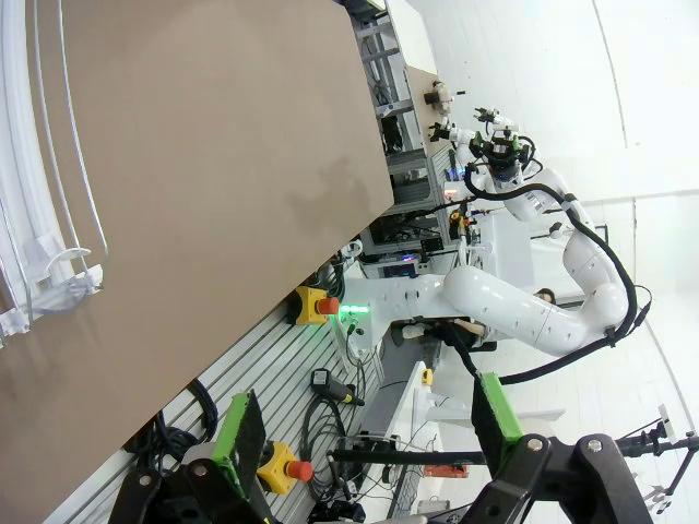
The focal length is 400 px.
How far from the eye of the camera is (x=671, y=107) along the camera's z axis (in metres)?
2.991

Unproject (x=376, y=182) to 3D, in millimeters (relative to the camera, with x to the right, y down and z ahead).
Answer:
(67, -219, 1005)

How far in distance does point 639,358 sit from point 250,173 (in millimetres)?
4011

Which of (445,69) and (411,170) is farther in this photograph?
(445,69)

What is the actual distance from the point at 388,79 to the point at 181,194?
3480mm

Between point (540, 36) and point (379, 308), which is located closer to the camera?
point (379, 308)

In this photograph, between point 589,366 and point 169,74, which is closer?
point 169,74

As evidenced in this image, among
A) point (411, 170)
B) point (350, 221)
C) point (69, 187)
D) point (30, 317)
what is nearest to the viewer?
point (30, 317)

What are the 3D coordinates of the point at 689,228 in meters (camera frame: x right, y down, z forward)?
(3.885, -0.449, 3.330)

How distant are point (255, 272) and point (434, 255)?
2570 millimetres

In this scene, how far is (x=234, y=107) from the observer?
0.523 m

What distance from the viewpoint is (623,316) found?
2.351 feet

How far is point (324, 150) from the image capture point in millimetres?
765

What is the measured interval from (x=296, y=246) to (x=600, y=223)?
432.9cm

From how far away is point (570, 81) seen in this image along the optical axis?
3408 mm

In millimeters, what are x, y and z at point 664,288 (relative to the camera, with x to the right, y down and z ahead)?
(3768, 249, 3697)

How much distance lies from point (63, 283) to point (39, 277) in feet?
0.091

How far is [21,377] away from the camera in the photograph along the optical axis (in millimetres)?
238

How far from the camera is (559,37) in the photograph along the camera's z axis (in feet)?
10.680

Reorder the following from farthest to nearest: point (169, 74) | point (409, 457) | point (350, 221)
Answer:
point (350, 221) > point (409, 457) > point (169, 74)

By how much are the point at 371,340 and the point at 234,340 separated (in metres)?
0.586

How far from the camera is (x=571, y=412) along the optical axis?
2.932m

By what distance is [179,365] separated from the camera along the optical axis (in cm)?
40.6
